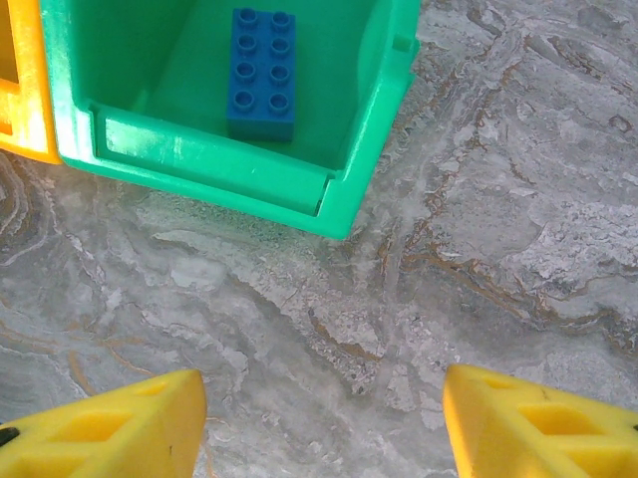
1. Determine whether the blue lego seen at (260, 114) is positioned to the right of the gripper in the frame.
No.
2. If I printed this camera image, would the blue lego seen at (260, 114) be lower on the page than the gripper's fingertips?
No.
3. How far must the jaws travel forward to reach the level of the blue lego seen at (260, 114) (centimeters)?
11.9 centimeters.
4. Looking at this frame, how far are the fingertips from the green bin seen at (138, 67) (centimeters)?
16.3 centimeters.
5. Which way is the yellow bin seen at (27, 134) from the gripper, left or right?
Left.
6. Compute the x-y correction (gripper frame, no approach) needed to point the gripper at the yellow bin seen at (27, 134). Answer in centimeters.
Left 11.4 centimeters, up 4.5 centimeters.
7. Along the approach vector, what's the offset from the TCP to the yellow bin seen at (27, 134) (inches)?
3.3 inches.
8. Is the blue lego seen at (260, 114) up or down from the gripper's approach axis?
Up.
